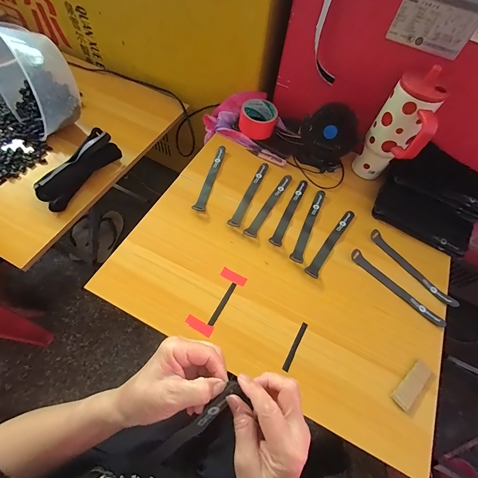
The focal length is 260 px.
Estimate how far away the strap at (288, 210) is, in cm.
56.3
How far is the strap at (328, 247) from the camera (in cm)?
53.5
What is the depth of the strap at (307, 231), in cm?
54.8
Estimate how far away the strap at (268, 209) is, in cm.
56.7
